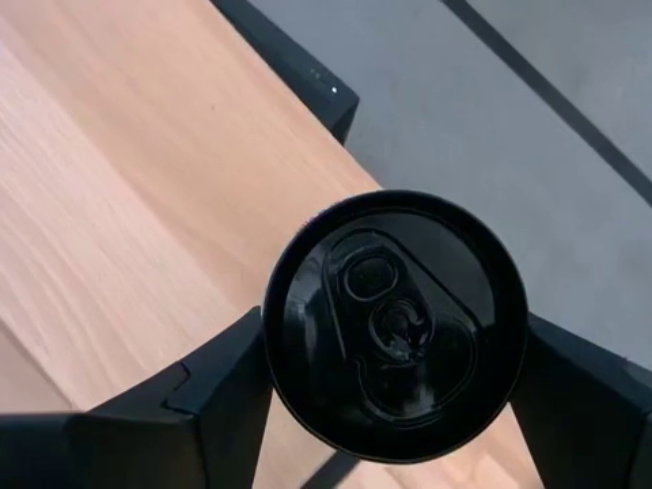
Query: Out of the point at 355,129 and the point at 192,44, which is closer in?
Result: The point at 192,44 is nearer.
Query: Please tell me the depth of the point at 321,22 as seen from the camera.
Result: I'd estimate 1.38 metres.
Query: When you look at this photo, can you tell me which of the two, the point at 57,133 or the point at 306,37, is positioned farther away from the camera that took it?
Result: I'd go with the point at 306,37.
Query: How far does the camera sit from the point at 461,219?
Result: 0.09 metres.
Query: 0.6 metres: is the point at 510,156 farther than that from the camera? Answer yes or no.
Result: yes
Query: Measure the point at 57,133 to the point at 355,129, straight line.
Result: It comes to 1.13 metres.
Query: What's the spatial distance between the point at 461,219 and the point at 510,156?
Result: I get 1.40 metres.
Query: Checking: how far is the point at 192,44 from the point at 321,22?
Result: About 1.25 metres, straight-line.
